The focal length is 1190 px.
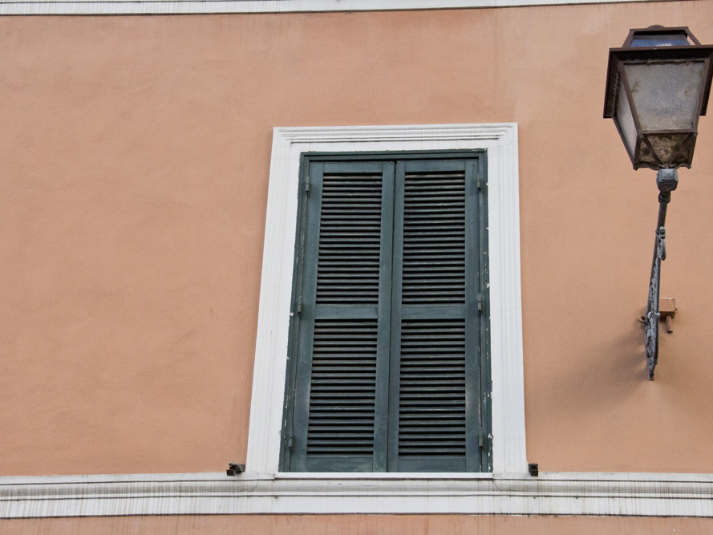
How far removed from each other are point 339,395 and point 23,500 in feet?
5.20

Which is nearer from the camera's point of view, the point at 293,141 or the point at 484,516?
the point at 484,516

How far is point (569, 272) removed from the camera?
6.10 meters

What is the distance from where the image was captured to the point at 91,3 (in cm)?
716

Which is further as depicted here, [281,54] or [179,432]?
[281,54]

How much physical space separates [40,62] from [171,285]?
176 cm

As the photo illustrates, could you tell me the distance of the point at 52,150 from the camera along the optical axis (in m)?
6.75

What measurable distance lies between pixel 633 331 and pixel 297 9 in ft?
9.04

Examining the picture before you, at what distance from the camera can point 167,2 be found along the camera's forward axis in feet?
23.3

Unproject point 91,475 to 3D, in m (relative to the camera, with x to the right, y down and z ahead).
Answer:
(-1.27, 1.00, 5.75)

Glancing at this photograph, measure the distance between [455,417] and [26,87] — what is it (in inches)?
126

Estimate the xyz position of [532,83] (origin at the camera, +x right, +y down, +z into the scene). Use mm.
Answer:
(986, -1036, 6698)

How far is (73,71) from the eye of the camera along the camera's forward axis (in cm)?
700

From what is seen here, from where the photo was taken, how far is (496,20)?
6915 mm

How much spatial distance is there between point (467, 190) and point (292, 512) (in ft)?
6.47

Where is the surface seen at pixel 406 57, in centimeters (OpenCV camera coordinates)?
(29, -121, 686)

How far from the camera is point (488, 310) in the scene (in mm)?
6037

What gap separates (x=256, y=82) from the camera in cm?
685

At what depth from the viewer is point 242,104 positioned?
22.2 feet

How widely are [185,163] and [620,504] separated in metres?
2.97
